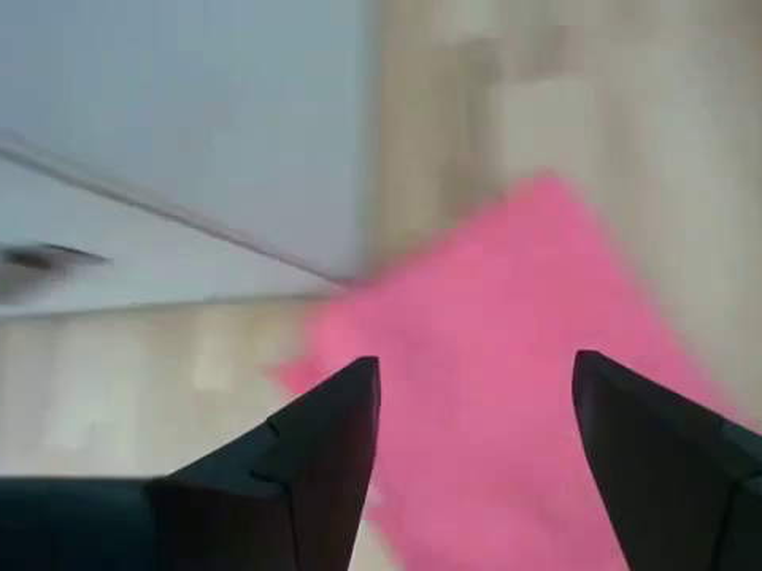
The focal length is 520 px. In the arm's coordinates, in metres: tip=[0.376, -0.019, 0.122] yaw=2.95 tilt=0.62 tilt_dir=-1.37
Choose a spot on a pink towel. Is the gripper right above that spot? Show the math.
Pink towel: pixel (511, 365)
Going straight down, the gripper lands at: (538, 395)
Error right in the image ≈ -0.011 m
Error up in the image ≈ 0.013 m
Image right, in the arm's axes = (cos(yaw), sin(yaw)) = (cos(2.95), sin(2.95)) = (-0.982, 0.190)
Image up, in the arm's axes = (-sin(yaw), cos(yaw)) = (-0.190, -0.982)
Move = error right × image right + error up × image up = -0.011 × (-0.982, 0.190) + 0.013 × (-0.190, -0.982) = (0.008, -0.015) m
Goal = tip + move = (0.376, -0.019) + (0.008, -0.015) = (0.384, -0.034) m
Length of the move = √(0.008² + (-0.015)²) = 0.017 m
Lined up (within 0.02 m)? 0.017 < 0.02, so yes
